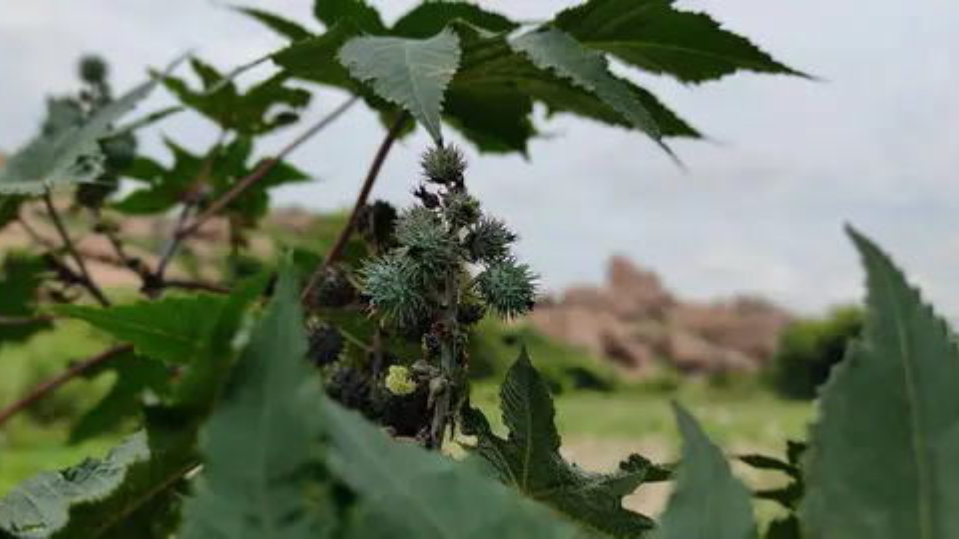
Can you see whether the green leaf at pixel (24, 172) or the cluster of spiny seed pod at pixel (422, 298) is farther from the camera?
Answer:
the green leaf
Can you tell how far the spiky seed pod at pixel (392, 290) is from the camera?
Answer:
442 mm
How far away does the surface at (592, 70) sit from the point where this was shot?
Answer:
469 mm
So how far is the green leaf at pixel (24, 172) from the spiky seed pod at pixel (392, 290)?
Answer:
276 mm
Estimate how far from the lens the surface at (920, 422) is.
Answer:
336 mm
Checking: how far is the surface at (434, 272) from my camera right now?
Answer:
436 mm
